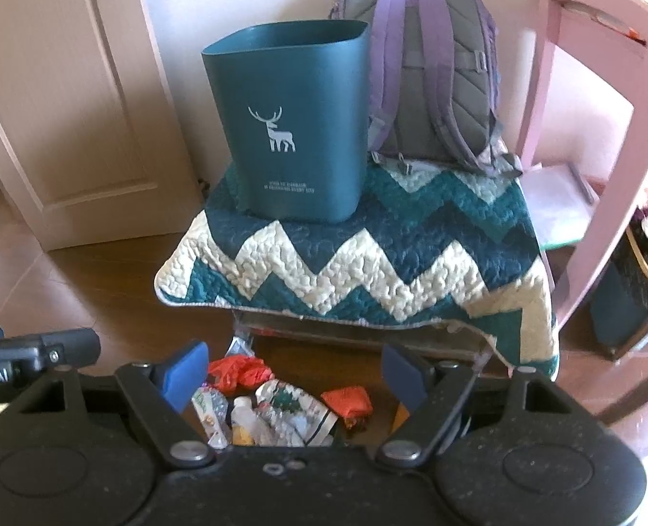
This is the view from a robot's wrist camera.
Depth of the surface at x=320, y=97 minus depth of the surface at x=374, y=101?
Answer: That's about -21.9 cm.
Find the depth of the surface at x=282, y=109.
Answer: The camera is 41.9 cm from the surface at x=282, y=109.
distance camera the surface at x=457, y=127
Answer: Looks like 60.8 cm.
